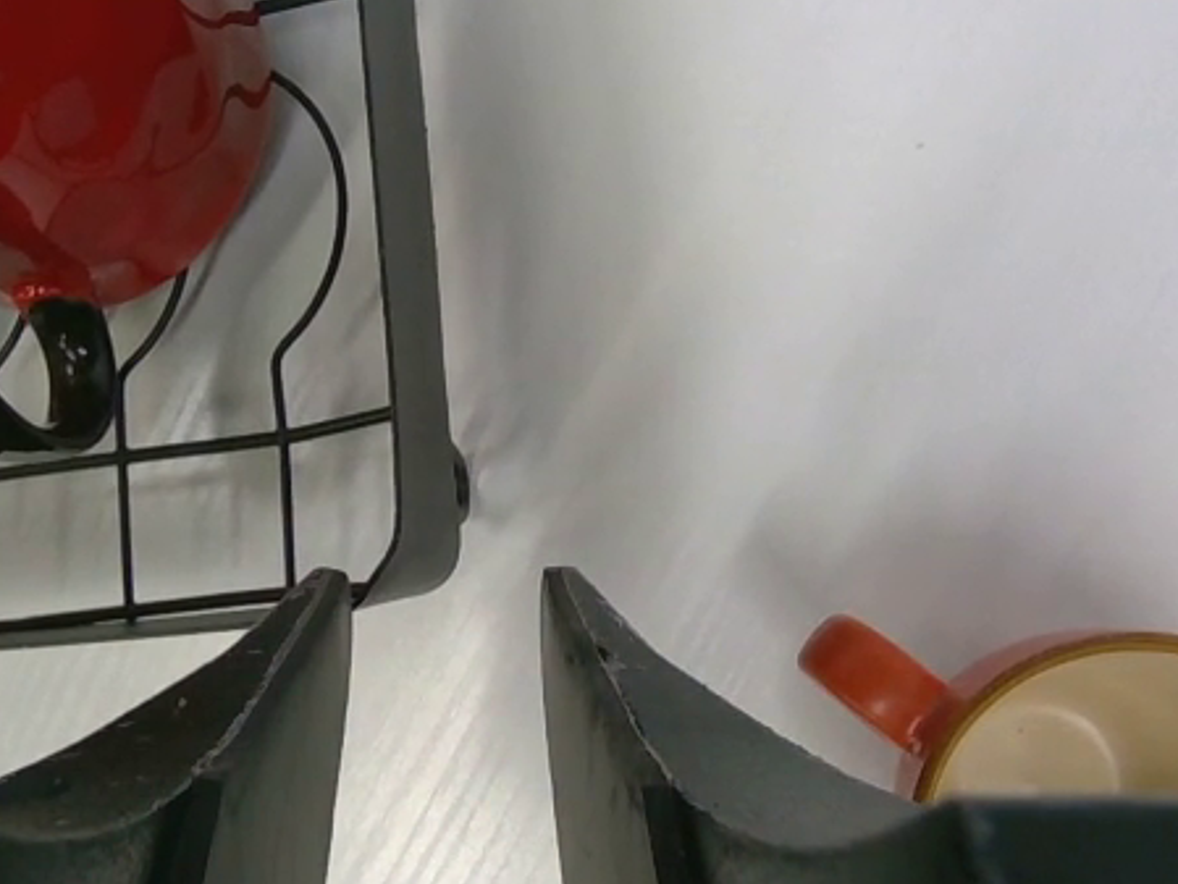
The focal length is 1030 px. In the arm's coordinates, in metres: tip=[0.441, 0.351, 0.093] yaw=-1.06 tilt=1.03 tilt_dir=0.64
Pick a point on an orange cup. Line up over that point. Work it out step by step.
Orange cup: pixel (1090, 712)
Going straight down, the gripper lands at: (516, 594)
Error right in the picture ~ 0.107 m
Error up in the picture ~ -0.021 m
Picture right, in the arm's axes = (cos(yaw), sin(yaw)) = (cos(-1.06), sin(-1.06)) = (0.489, -0.872)
Picture up, in the arm's axes = (-sin(yaw), cos(yaw)) = (0.872, 0.489)
Move = error right * picture right + error up * picture up = 0.107 * (0.489, -0.872) + (-0.021) * (0.872, 0.489) = (0.034, -0.104) m
New position = tip + move = (0.441, 0.351) + (0.034, -0.104) = (0.475, 0.247) m
Distance to move = sqrt(0.034**2 + (-0.104)**2) = 0.109 m
Lined up before moving (within 0.02 m)? 0.109 >= 0.02, so no
